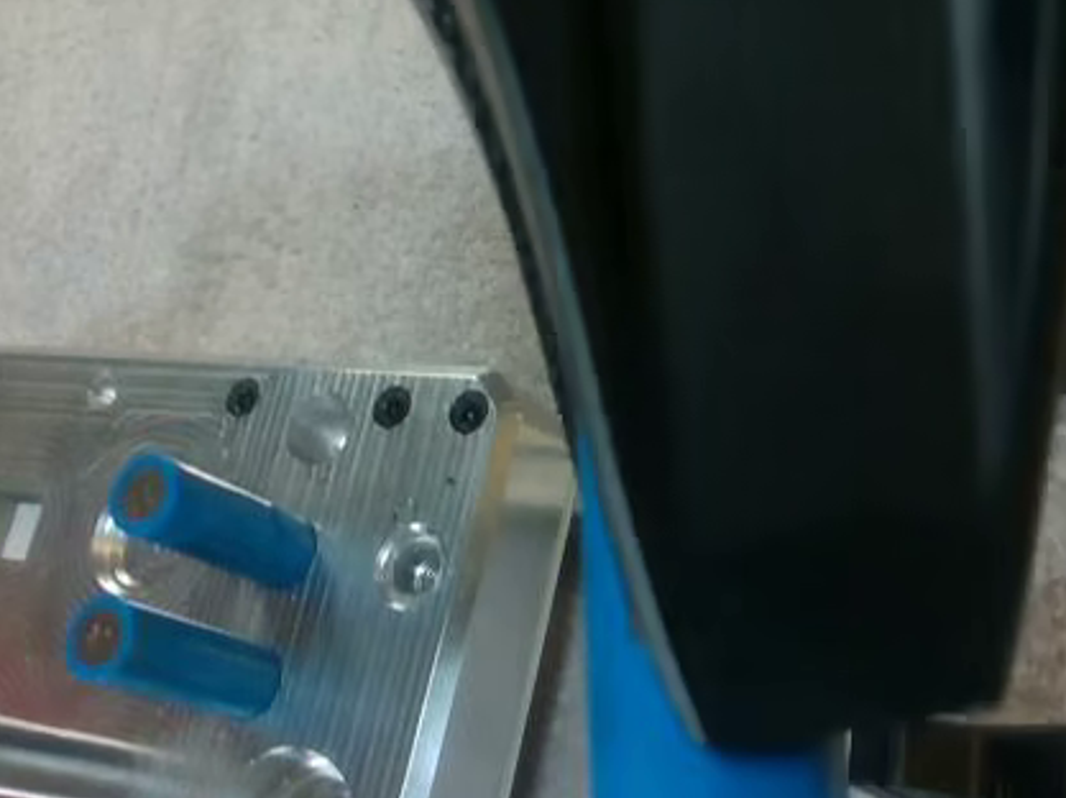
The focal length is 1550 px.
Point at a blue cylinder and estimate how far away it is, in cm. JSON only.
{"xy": [175, 507], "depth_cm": 31.3}
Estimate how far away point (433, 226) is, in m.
0.43
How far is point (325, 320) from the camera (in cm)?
44.1
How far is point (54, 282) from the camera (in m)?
0.50
